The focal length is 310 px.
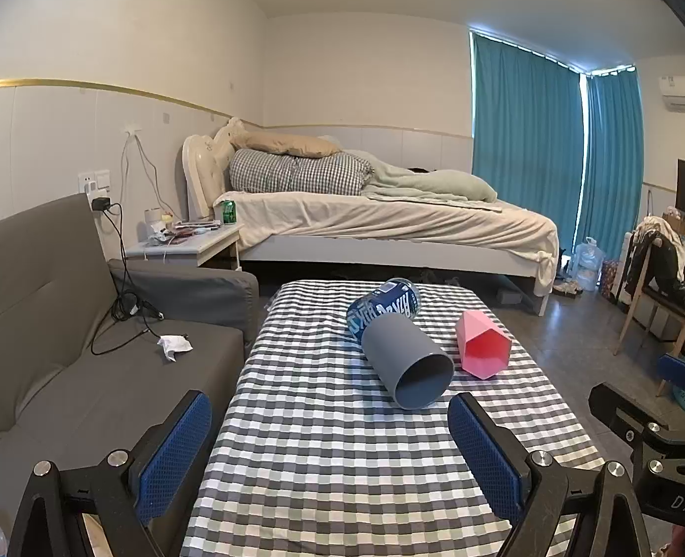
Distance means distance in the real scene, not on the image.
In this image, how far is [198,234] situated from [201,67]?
1222mm

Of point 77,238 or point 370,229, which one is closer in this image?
point 77,238

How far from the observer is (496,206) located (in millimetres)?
1664

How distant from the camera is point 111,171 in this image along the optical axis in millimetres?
907

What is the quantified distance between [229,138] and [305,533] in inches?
85.86

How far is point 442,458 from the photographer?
23.0cm

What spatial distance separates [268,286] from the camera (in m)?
1.76

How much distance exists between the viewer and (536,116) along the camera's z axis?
259.4cm

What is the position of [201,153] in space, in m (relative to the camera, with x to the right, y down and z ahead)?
(-0.770, -0.717, 1.471)

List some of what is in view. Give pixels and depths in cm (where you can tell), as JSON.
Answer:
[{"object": "grey cup", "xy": [407, 362], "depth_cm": 27.5}, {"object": "grey sofa", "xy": [42, 327]}, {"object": "bed", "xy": [390, 218], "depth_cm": 153.8}, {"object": "blue-labelled plastic bottle", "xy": [385, 307], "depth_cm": 38.6}, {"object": "pink faceted cup", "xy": [481, 344], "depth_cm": 33.4}, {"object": "checkered table", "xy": [340, 491], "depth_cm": 19.9}]

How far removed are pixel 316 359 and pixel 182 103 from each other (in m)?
1.69

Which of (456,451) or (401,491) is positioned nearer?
(401,491)

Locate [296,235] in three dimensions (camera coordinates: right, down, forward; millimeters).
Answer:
(-232, -224, 1546)

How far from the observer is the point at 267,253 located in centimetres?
158.0

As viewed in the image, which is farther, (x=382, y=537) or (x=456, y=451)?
(x=456, y=451)

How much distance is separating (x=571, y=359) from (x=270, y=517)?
1.62 metres

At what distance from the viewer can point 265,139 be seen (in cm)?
183.6

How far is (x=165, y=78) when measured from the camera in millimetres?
1132
